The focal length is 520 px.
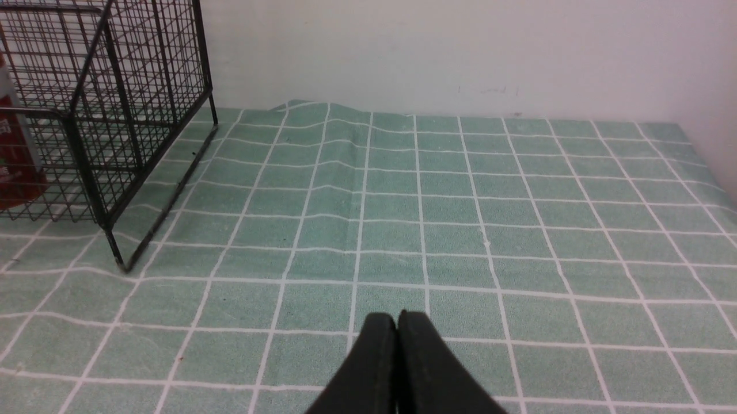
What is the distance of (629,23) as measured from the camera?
0.535m

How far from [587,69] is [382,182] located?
27.0cm

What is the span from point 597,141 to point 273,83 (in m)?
0.356

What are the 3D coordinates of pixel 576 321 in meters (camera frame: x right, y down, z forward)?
(0.132, 0.071, 0.351)

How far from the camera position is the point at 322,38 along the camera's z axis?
1.802 feet

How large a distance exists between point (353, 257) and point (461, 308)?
8.9 cm

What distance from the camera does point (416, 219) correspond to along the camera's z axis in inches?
17.05

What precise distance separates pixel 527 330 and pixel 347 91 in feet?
1.151

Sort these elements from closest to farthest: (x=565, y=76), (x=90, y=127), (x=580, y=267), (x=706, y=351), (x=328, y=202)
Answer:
(x=706, y=351) → (x=580, y=267) → (x=328, y=202) → (x=90, y=127) → (x=565, y=76)

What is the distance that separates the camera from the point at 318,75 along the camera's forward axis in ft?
1.883

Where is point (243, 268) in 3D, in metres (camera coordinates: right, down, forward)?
(-0.098, 0.038, 0.376)

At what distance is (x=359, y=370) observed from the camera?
0.088 meters

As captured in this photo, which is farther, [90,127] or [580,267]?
[90,127]

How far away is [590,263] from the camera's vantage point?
399 mm

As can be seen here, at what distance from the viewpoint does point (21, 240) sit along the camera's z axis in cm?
38.9

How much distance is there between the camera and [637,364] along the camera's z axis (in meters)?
0.325

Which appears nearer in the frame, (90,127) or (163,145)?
(163,145)

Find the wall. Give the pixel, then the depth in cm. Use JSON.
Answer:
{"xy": [324, 65], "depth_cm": 56.7}
